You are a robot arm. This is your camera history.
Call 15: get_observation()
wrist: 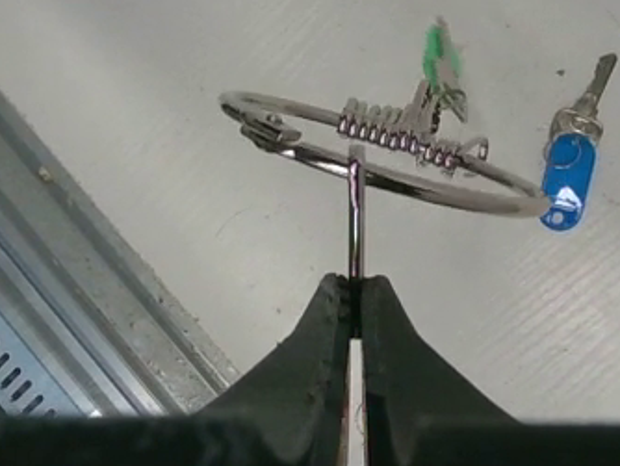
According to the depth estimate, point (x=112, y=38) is 0.403 m from the camera.
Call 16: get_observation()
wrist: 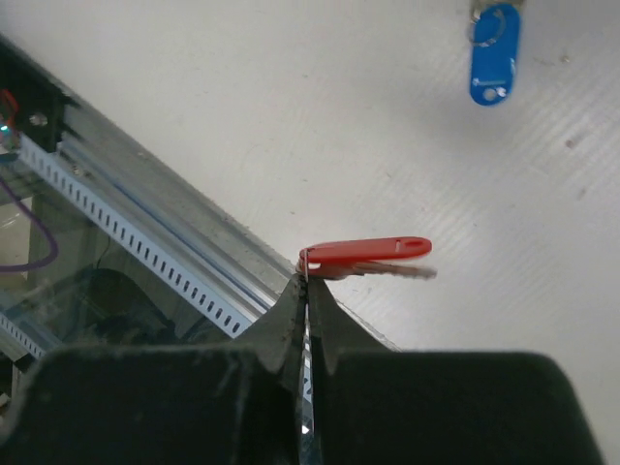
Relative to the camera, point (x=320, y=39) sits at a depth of 0.230 m.
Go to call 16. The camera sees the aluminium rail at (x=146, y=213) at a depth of 0.362 m.
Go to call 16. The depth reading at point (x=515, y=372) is 0.033 m.
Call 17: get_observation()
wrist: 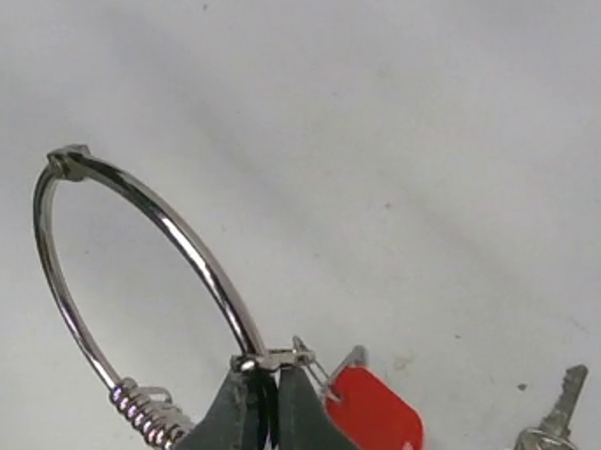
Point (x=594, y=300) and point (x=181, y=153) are 0.235 m apart.
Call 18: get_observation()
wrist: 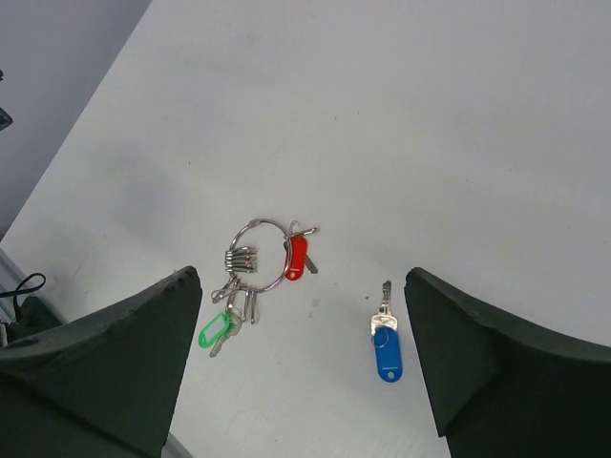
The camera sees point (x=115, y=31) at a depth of 0.686 m.
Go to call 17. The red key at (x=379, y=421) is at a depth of 0.294 m.
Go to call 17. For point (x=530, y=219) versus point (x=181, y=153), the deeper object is point (x=181, y=153).
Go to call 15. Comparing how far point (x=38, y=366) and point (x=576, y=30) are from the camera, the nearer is point (x=576, y=30).
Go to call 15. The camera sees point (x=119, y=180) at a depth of 0.409 m.
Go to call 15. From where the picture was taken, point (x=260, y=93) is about 0.385 m away.
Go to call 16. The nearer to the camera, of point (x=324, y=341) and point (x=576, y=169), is point (x=324, y=341).
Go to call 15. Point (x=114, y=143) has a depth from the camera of 0.408 m.
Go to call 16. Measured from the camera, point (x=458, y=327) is 0.272 m away.
